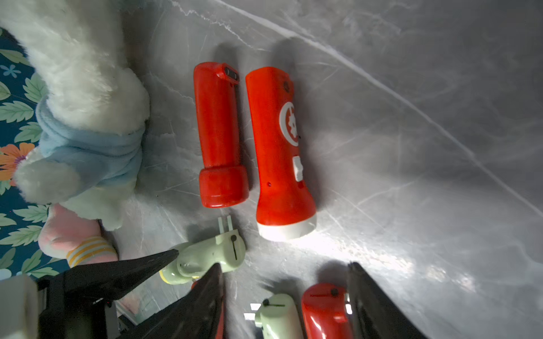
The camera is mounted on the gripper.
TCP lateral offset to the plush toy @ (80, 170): 212 mm left
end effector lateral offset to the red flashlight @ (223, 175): 52 mm left
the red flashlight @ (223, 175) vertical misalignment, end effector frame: 4 mm up
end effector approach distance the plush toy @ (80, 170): 112 mm
